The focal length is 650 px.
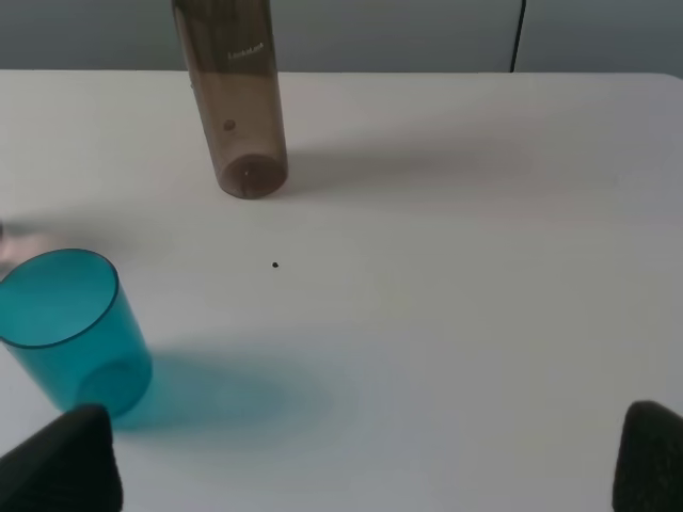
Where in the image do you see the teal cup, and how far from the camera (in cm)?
[68, 324], 39.9 cm

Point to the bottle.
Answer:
(236, 101)

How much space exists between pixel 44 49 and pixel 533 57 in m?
0.61

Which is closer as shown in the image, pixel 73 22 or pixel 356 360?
pixel 356 360

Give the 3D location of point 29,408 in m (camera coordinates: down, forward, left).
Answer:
(0.096, 0.417, 0.200)

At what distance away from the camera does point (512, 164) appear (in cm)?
57.9

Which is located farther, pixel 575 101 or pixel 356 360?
pixel 575 101

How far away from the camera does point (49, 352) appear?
13.49 inches

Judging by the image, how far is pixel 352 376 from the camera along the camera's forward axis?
0.43 metres

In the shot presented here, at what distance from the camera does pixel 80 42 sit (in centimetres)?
81.7

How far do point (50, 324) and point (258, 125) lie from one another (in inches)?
8.43

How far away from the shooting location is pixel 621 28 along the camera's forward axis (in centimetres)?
76.5

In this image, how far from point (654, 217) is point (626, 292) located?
91 millimetres

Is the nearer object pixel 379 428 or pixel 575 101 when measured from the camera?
pixel 379 428

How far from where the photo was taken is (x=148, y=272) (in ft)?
1.63

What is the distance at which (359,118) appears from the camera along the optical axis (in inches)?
24.97

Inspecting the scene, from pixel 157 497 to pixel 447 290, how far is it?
237 mm

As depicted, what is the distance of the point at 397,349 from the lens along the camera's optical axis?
44.0 cm

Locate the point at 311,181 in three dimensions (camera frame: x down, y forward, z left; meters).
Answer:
(-0.066, 0.568, 0.029)
